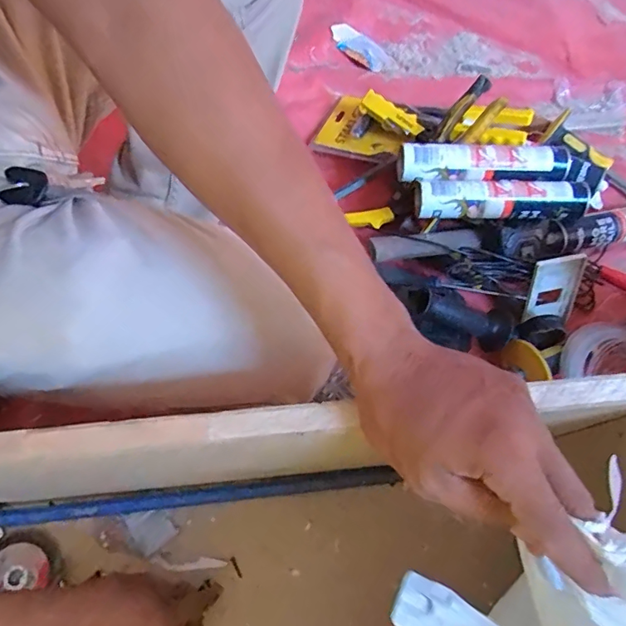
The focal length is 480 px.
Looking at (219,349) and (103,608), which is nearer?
(219,349)

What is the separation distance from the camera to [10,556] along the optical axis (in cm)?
53.7

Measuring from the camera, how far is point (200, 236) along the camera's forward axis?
38.9cm

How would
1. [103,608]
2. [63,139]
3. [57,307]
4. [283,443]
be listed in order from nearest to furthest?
1. [57,307]
2. [63,139]
3. [103,608]
4. [283,443]

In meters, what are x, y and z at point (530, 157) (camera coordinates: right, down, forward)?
(0.278, -0.199, 0.596)

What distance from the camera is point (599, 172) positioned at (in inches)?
26.09

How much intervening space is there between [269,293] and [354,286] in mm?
126

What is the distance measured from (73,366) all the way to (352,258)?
201 mm

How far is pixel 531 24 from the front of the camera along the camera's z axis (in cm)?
83.7

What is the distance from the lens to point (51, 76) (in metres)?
0.393

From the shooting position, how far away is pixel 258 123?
0.253 m

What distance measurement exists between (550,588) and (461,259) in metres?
0.405

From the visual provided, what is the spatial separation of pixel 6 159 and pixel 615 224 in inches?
26.85

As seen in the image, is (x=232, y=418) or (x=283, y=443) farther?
(x=283, y=443)

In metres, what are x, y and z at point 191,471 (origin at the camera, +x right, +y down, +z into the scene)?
(-0.140, 0.183, 0.565)

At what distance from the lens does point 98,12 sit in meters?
0.232

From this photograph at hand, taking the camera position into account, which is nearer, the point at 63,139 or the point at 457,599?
the point at 457,599

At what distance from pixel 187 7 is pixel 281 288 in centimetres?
19.1

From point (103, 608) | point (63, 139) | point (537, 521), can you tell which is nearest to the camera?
point (537, 521)

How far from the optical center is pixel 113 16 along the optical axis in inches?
9.19

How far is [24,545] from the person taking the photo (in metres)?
0.546

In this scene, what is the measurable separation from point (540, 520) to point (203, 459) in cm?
43.3

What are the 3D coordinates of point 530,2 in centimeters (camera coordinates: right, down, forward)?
(40.2, -57.0, 85.6)
